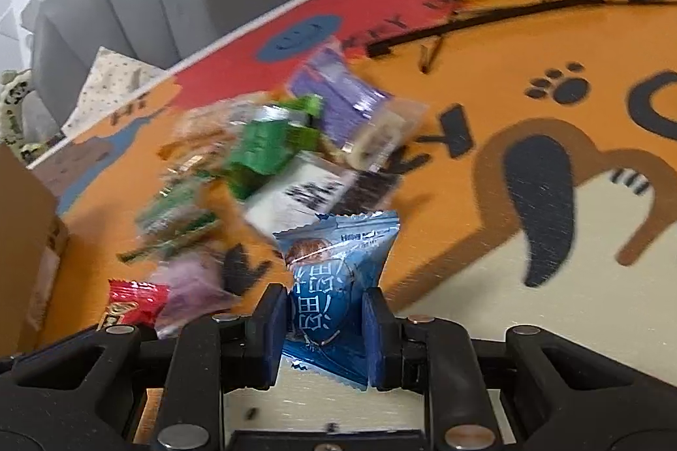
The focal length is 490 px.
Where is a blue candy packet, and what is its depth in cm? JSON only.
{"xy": [333, 257], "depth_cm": 14.3}
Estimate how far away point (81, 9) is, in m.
0.99
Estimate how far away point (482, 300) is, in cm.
18.9
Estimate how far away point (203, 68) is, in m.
0.53
